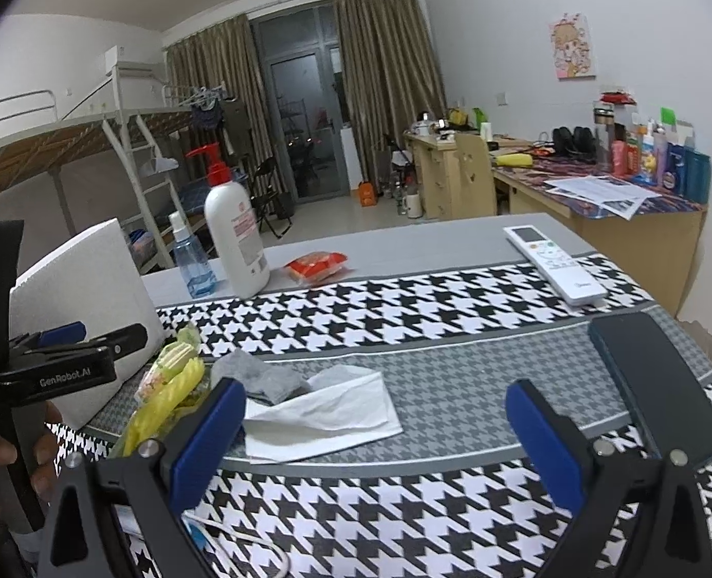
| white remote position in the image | (554, 264) |
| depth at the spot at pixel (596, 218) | 46.5 centimetres |
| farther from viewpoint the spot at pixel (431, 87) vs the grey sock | the spot at pixel (431, 87) |
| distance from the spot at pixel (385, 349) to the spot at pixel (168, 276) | 48.6 centimetres |
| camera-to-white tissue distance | 19.1 centimetres |
